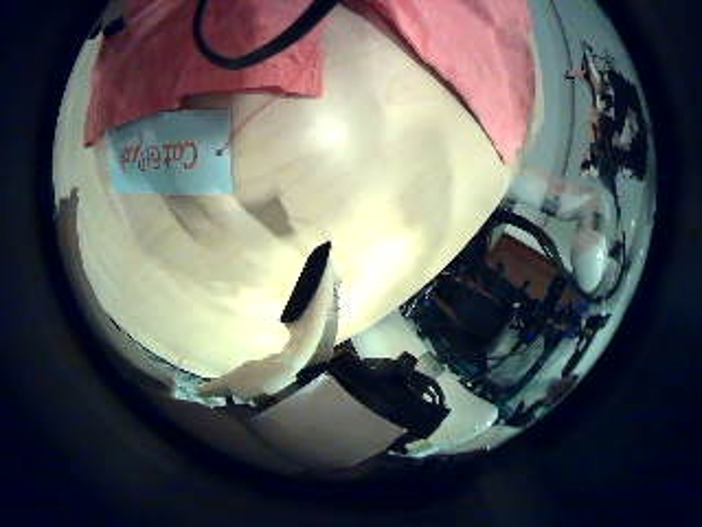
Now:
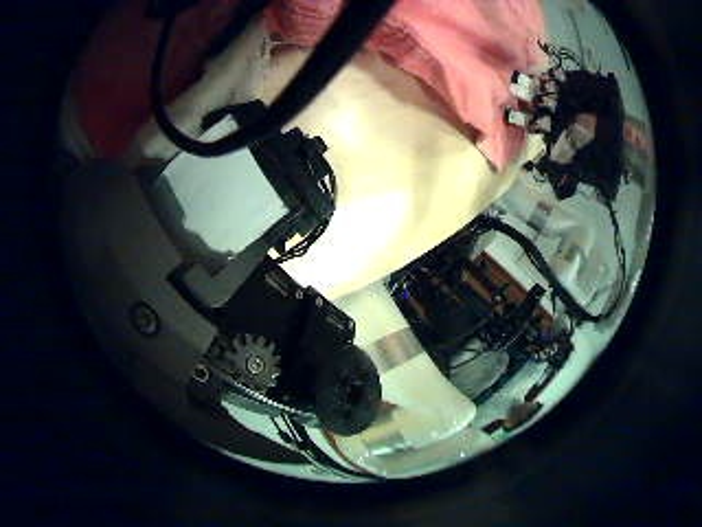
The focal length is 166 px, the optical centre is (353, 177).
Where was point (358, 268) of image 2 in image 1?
[365, 313]
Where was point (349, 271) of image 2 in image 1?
[356, 317]
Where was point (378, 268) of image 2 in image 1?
[386, 307]
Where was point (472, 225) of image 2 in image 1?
[484, 223]
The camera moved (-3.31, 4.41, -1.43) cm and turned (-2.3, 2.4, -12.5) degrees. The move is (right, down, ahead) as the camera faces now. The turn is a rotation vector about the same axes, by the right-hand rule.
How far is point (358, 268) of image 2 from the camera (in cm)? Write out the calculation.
In image 1: (365, 313)
Lens distortion: too large to triangulate
Depth by eye ≈ 18.0 cm
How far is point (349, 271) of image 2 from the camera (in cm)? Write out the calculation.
In image 1: (356, 317)
Lens distortion: too large to triangulate
Depth by eye ≈ 17.5 cm
